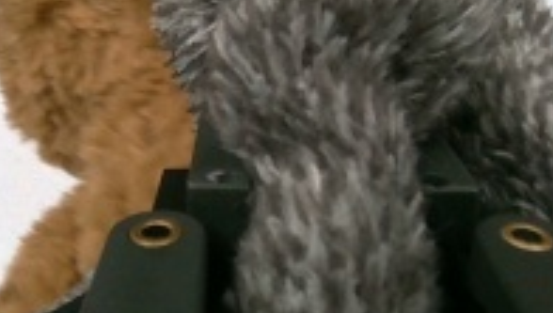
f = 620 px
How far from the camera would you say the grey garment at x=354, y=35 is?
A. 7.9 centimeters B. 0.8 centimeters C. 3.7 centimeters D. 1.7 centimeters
A. 7.9 centimeters
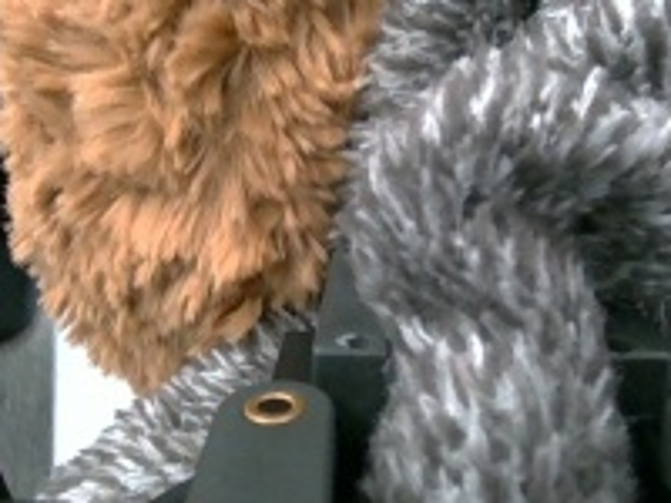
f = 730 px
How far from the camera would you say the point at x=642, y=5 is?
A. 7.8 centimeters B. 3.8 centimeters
A. 7.8 centimeters
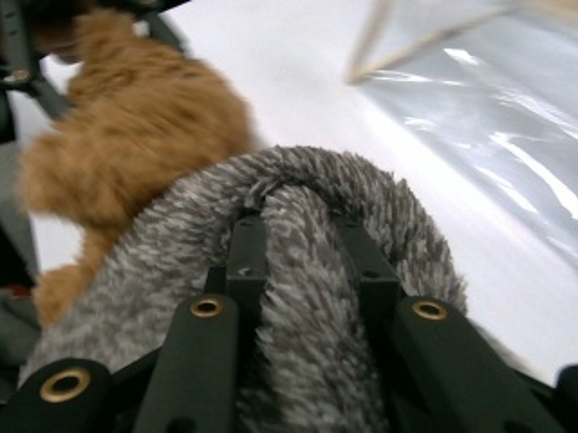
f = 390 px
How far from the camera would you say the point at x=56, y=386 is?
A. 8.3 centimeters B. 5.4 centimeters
B. 5.4 centimeters
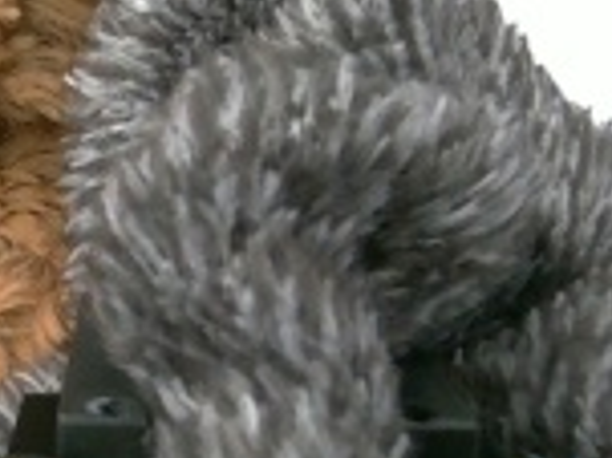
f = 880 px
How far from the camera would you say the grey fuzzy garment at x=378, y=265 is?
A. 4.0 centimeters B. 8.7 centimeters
B. 8.7 centimeters
